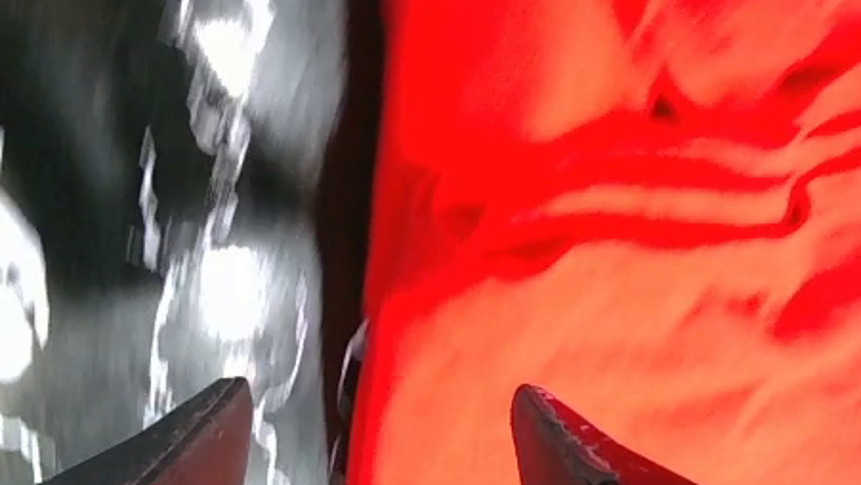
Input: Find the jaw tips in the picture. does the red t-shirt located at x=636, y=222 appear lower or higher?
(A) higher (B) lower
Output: (A) higher
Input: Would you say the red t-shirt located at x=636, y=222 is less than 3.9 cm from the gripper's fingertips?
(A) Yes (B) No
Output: (B) No
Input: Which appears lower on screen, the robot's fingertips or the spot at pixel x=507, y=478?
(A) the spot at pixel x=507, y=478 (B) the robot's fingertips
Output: (A) the spot at pixel x=507, y=478
